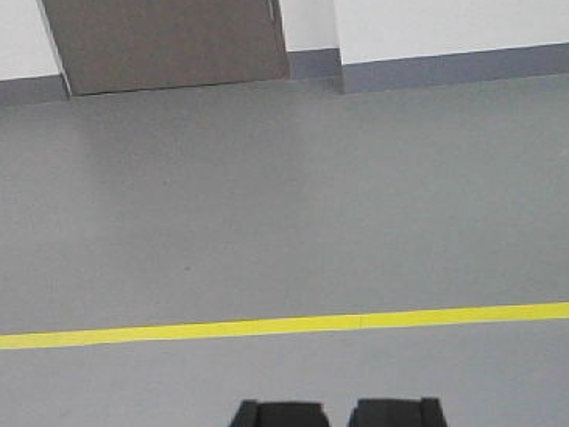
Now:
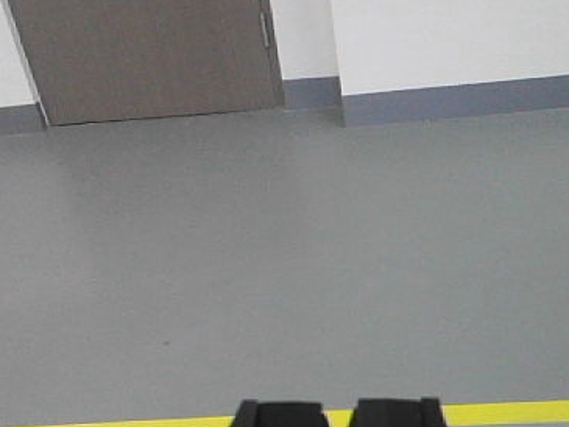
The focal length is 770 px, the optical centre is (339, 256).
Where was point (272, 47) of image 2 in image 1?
[277, 22]
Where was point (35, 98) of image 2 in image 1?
[59, 70]
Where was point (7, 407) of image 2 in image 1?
[51, 319]
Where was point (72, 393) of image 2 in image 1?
[107, 307]
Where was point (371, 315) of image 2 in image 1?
[365, 245]
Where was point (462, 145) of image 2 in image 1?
[450, 108]
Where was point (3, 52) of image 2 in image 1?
[30, 26]
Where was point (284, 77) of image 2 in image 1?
[288, 49]
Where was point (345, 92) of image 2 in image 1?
[344, 62]
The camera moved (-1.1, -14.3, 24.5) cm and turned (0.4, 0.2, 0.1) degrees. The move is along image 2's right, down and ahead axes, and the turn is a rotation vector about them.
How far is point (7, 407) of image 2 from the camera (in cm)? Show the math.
Same point in image 1: (51, 319)
Lens distortion: small
With the camera's turn undone = (51, 319) rotated by (-0.4, -0.2, -0.1) degrees = (48, 325)
Parallax in y = 325 − 407 = -82 px
Pixels from centre = 325 − 256 = 69 px
Depth = (focal length × move down − pixels from centre × move ahead) / parallax = (770 × (-14.3) − 69 × 24.5) / (-82) = (-11011 − 1690.5) / (-82) = -12701.5 / (-82) = 154.9 cm
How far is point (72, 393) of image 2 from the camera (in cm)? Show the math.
Same point in image 1: (107, 307)
Lens distortion: small
With the camera's turn undone = (107, 307) rotated by (-0.4, -0.2, -0.1) degrees = (104, 313)
Parallax in y = 313 − 393 = -80 px
Pixels from centre = 313 − 256 = 57 px
Depth = (focal length × move down − pixels from centre × move ahead) / parallax = (770 × (-14.3) − 57 × 24.5) / (-80) = (-11011 − 1396.5) / (-80) = -12407.5 / (-80) = 155.1 cm
